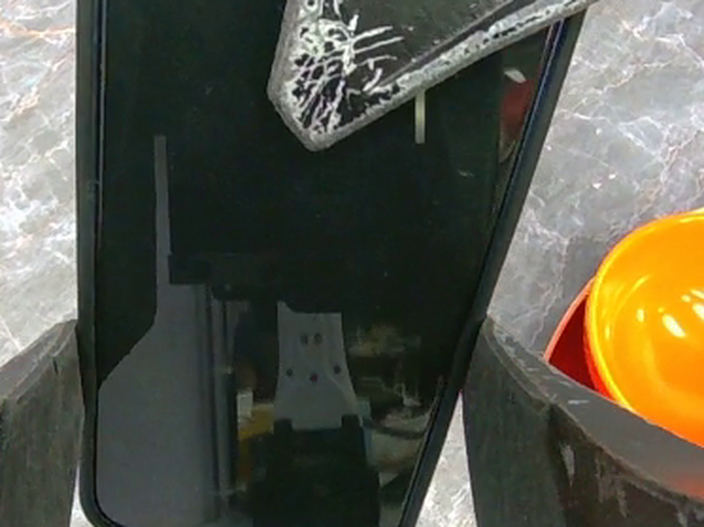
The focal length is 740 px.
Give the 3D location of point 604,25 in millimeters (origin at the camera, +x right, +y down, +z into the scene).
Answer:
(151, -142, 451)

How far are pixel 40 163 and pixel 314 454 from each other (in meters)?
0.327

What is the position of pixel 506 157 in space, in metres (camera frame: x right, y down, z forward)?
(0.025, -0.017, 0.120)

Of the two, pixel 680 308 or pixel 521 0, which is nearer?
pixel 521 0

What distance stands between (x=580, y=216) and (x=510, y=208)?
291 mm

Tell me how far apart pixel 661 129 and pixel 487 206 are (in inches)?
13.36

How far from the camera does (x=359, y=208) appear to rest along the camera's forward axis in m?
0.123

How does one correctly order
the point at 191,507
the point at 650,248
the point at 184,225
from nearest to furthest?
the point at 184,225 < the point at 191,507 < the point at 650,248

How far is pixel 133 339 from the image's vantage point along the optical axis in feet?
0.439

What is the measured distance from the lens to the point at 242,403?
0.473 ft

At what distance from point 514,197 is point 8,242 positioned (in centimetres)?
34.5

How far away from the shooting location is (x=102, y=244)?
0.405 feet

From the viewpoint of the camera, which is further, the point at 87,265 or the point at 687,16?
the point at 687,16

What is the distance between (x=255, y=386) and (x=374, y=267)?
1.36 inches

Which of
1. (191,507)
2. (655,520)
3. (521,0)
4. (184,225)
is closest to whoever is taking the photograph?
(655,520)

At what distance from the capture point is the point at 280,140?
0.381ft

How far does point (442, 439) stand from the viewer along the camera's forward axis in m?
0.154

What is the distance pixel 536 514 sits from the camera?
4.26 inches

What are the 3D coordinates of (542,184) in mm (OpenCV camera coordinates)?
(102, -43, 409)

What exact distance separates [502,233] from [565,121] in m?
0.320

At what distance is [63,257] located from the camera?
390mm

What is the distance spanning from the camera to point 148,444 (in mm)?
148

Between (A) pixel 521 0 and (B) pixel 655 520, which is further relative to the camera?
(A) pixel 521 0
